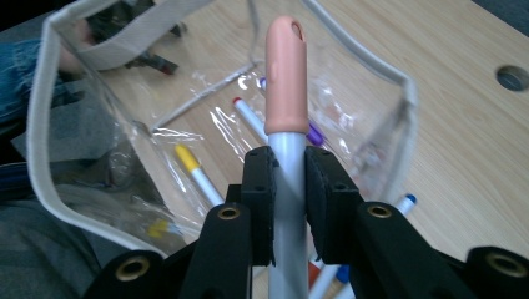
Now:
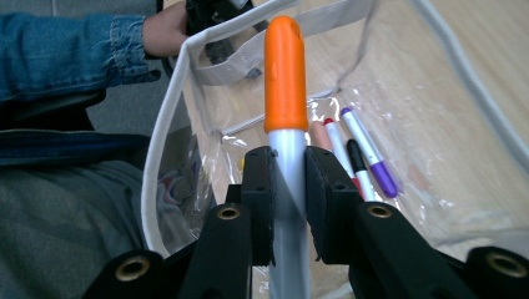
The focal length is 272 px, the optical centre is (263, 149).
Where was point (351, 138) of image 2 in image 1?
hidden
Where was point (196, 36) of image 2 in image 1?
[59, 14]
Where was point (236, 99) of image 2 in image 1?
[160, 95]
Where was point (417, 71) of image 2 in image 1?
[321, 33]
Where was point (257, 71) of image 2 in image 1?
[174, 65]
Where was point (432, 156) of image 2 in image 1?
[348, 101]
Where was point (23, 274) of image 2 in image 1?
out of view
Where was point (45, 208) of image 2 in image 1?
out of view
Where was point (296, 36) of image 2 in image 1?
moved
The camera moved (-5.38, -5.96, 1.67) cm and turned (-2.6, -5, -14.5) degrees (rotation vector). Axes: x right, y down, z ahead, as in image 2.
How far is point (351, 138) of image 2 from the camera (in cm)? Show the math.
Match in image 1: hidden, so can't triangulate
Depth ~ 36.4 cm
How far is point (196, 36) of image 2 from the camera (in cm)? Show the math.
Match in image 1: (59, 14)
Lens distortion: small
With the camera's turn undone = (59, 14) rotated by (2.6, 5, 14.5) degrees = (128, -37)
Disparity in y = -37 - 36 = -73 px
Pixels from centre = -37 - 149 = -186 px
Depth = (focal length * move down - pixels from centre * move ahead) / disparity = (272 * (-5.96) - (-186) * 1.67) / (-73) = (-1621.12 - (-310.62)) / (-73) = -1310.5 / (-73) = 18.0 cm
